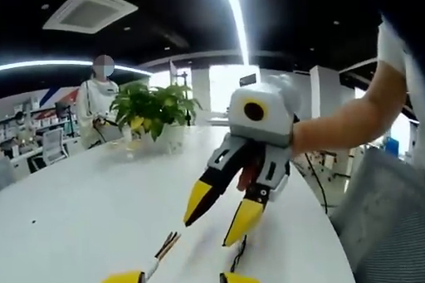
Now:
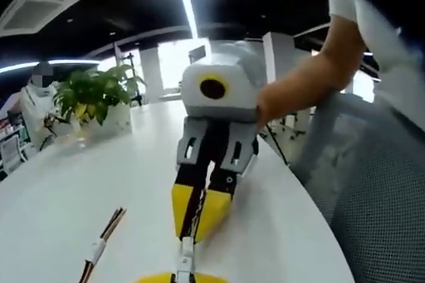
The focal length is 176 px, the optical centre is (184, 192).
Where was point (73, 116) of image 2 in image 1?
[126, 125]
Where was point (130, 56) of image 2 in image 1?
[184, 75]
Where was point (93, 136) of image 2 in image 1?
[143, 149]
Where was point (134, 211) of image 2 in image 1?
[187, 236]
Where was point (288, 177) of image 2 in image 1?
[326, 226]
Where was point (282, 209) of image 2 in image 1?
[318, 256]
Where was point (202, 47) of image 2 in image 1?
[253, 76]
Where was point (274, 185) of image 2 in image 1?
[314, 232]
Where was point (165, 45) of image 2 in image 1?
[217, 67]
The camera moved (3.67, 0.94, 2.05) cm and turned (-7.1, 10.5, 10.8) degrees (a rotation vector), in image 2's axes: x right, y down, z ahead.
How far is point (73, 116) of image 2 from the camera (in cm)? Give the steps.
Match in image 1: (126, 125)
Lens distortion: too large to triangulate
Depth by eye ≈ 59.4 cm
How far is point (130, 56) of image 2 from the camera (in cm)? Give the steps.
Match in image 1: (184, 75)
Lens distortion: too large to triangulate
Depth by eye ≈ 159.8 cm
